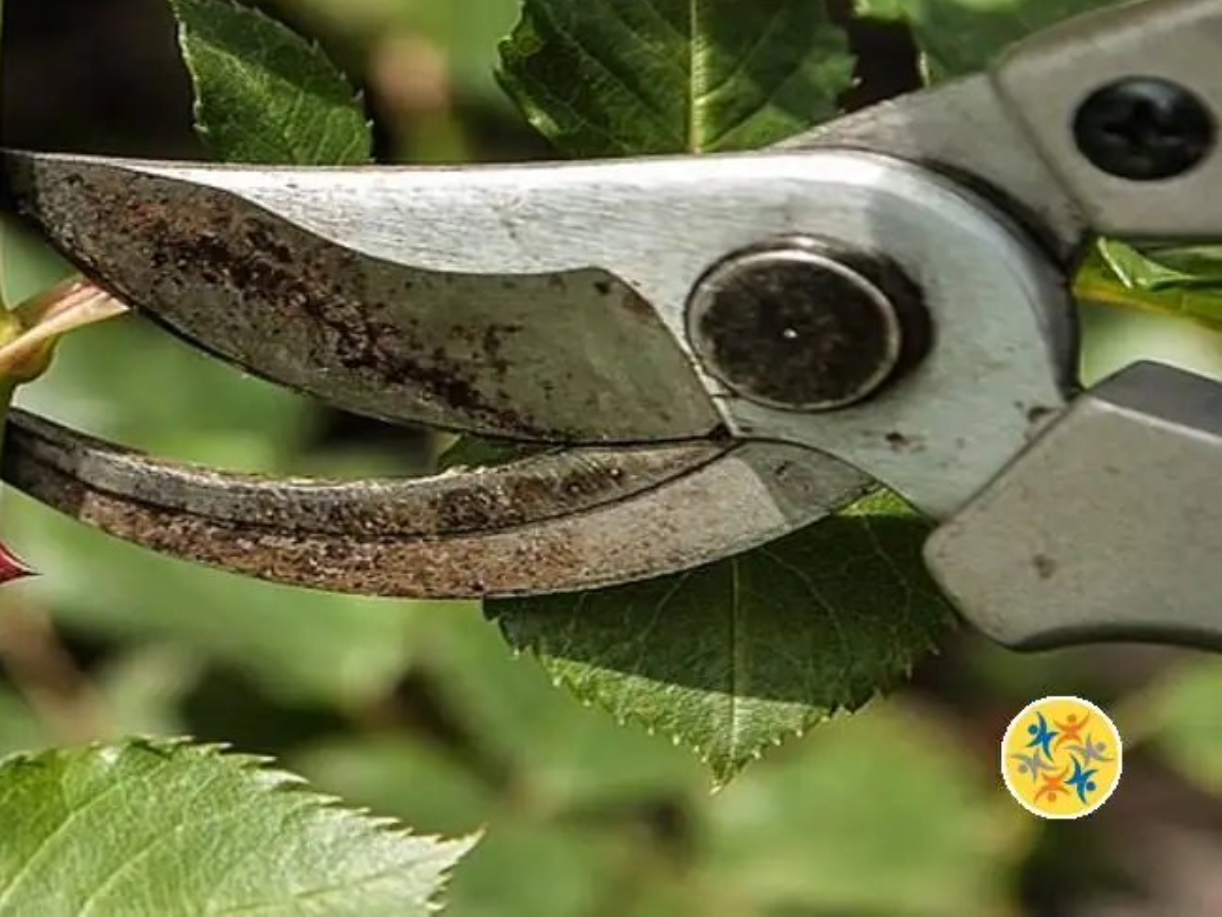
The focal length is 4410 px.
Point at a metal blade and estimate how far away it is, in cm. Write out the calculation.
Position in the image: (444, 514)
Edges: (10, 480), (858, 495)
Size in the image = sqrt((858 - 10)**2 + (495 - 480)**2) = 848 px
Physical size ~ 6.3 cm
Depth = focal length * physical size / size in the image = 4410 * 6.3 / 848 = 32.8 cm
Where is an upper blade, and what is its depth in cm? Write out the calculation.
Position in the image: (372, 304)
Edges: (12, 187), (717, 419)
Size in the image = sqrt((717 - 12)**2 + (419 - 187)**2) = 742 px
Physical size ~ 5.4 cm
Depth = focal length * physical size / size in the image = 4410 * 5.4 / 742 = 32.1 cm
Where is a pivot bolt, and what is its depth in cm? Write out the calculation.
Position in the image: (806, 323)
Edges: (689, 319), (928, 329)
Size in the image = sqrt((928 - 689)**2 + (329 - 319)**2) = 239 px
Physical size ~ 1.7 cm
Depth = focal length * physical size / size in the image = 4410 * 1.7 / 239 = 31.4 cm
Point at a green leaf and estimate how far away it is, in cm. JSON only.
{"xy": [140, 842], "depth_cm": 32.5}
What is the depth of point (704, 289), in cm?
31.6
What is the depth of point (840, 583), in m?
0.331
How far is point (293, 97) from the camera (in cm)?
32.9
